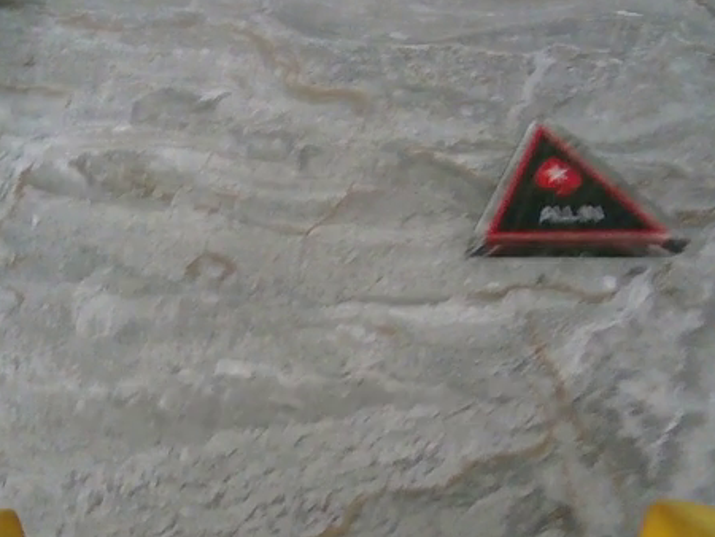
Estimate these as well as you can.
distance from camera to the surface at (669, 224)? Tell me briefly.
Roughly 8.2 inches.
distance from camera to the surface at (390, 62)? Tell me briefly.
Roughly 10.1 inches.
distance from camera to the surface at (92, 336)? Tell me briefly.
Roughly 6.8 inches.
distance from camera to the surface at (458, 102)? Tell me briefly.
Roughly 9.6 inches.
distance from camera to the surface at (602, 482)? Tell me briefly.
Roughly 6.2 inches.
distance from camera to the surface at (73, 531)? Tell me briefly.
Roughly 5.5 inches.
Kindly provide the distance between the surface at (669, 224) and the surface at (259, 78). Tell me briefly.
~6.2 inches
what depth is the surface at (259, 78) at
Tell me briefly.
Roughly 9.7 inches.
